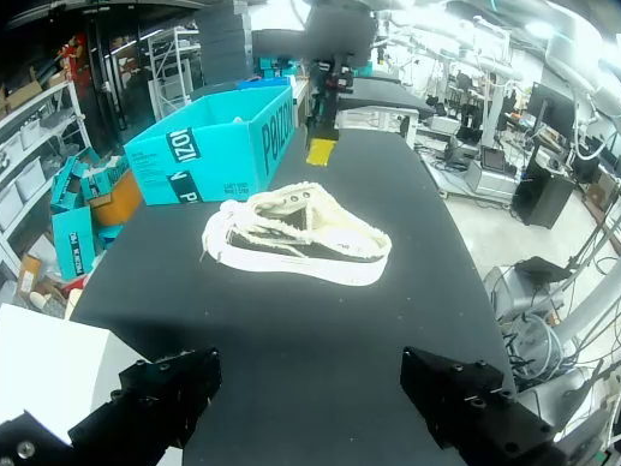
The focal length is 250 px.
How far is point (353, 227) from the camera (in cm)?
33.6
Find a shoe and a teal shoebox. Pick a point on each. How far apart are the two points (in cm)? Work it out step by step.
Shoe: at (298, 213), depth ~ 33.2 cm
Teal shoebox: at (216, 150), depth ~ 38.9 cm
Gap across the image ~ 19.1 cm
Depth gap = 38.9 - 33.2 = 5.7 cm
Total distance = sqrt(gap across the image**2 + depth gap**2) = sqrt(19.1**2 + 5.7**2) = 19.9 cm
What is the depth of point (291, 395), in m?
0.237
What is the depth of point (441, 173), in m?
1.819
